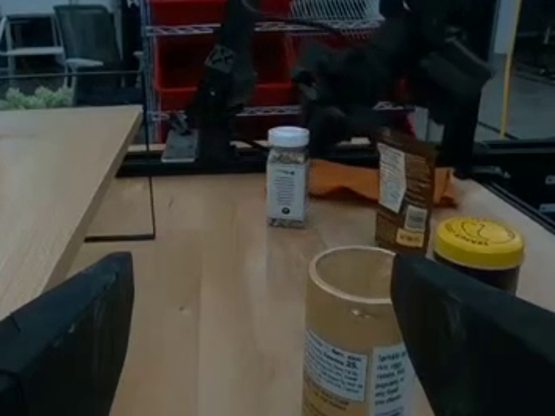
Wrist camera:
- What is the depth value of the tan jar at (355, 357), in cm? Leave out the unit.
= 25.2
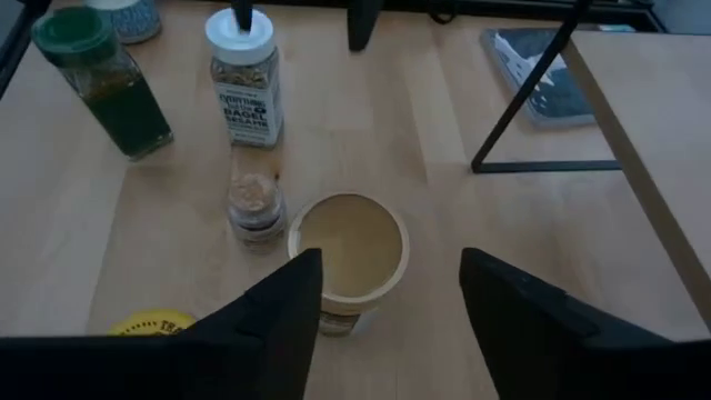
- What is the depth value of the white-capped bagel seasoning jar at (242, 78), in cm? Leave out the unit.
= 25.4
